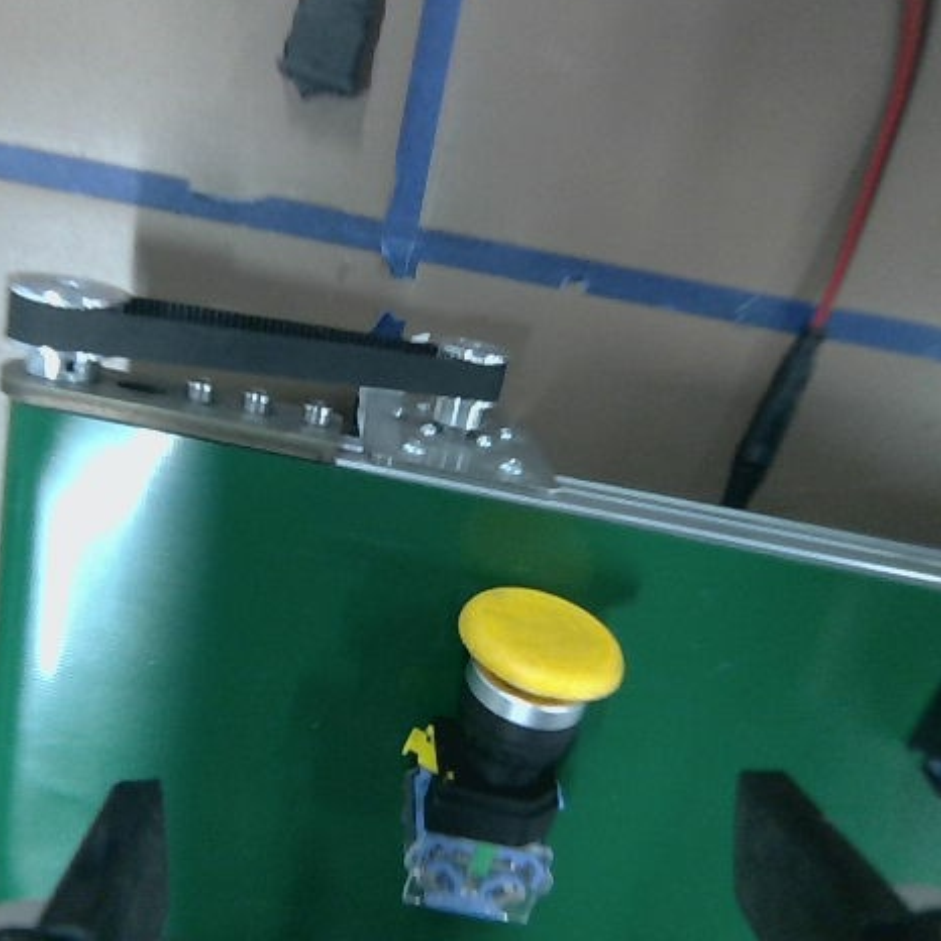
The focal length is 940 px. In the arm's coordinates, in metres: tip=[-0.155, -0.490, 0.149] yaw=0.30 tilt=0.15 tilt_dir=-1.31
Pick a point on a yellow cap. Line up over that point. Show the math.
Yellow cap: at (528, 637)
Spot straight below the gripper: (422, 614)
Offset right in the picture ~ 0.024 m
Offset up in the picture ~ 0.000 m
Picture right, in the arm's axes = (cos(yaw), sin(yaw)) = (cos(0.30), sin(0.30)) = (0.955, 0.296)
Picture up, in the arm's axes = (-sin(yaw), cos(yaw)) = (-0.296, 0.955)
Move = offset right * picture right + offset up * picture up = 0.024 * (0.955, 0.296) + 0.000 * (-0.296, 0.955) = (0.023, 0.007) m
New position = tip + move = (-0.155, -0.490) + (0.023, 0.007) = (-0.132, -0.483) m
Distance to move = sqrt(0.023**2 + 0.007**2) = 0.024 m
Lined up before the move (within 0.02 m)? 0.024 >= 0.02, so no
